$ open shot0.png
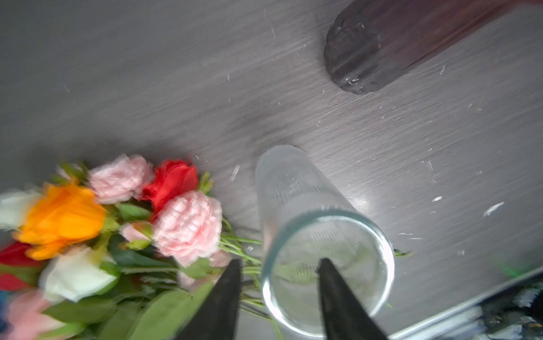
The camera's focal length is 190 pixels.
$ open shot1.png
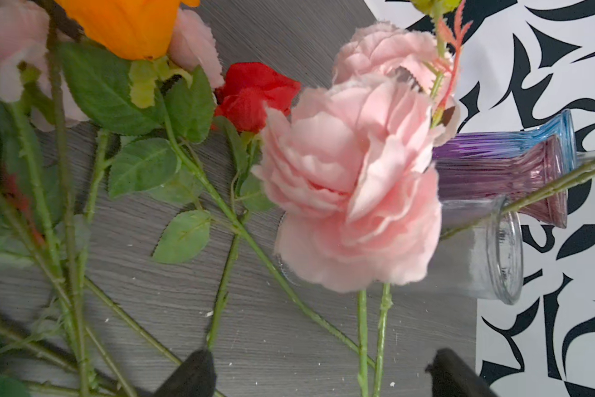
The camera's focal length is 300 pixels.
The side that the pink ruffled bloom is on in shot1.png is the left.
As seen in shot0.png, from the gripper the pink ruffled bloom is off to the left.
